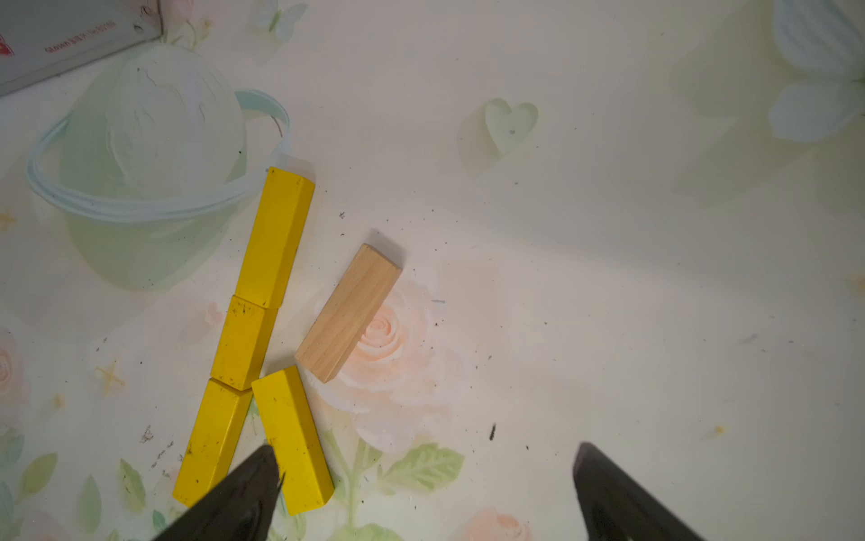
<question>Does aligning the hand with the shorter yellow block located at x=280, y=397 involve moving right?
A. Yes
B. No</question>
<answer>B.</answer>
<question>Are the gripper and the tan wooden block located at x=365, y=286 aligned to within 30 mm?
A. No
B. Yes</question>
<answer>A.</answer>
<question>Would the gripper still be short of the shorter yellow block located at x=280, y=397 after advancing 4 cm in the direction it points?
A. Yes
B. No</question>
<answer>A.</answer>
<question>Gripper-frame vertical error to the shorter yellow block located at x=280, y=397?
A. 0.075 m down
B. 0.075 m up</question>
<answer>A.</answer>
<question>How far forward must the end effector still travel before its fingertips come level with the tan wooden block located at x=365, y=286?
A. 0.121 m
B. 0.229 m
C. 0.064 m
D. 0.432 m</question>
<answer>A.</answer>
